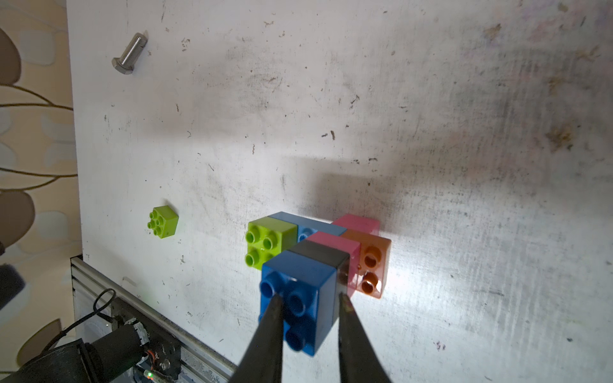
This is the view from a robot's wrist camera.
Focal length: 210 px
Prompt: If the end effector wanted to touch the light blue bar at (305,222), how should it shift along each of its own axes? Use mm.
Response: It's 7 millimetres left, 21 millimetres down and 92 millimetres forward in the gripper's frame.

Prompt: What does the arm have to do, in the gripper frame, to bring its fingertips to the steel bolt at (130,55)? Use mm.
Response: The hand-frame displacement from the fingertips to the steel bolt at (130,55) is 277 millimetres left, 110 millimetres up and 306 millimetres forward.

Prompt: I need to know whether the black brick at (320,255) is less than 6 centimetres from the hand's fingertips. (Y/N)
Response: Y

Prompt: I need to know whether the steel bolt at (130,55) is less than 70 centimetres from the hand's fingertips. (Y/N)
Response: Y

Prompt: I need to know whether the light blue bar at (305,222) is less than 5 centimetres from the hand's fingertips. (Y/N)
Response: N

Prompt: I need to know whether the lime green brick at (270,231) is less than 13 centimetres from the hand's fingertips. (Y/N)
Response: Y

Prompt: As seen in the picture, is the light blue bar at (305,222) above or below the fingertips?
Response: In the picture, the light blue bar at (305,222) is above the fingertips.

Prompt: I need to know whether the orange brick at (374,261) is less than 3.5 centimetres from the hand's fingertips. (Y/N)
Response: N

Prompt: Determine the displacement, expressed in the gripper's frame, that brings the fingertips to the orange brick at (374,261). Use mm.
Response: Measured from the fingertips in the gripper frame, the orange brick at (374,261) lies 43 millimetres right, 22 millimetres down and 50 millimetres forward.

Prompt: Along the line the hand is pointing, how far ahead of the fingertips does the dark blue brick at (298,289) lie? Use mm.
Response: Estimated 5 millimetres.

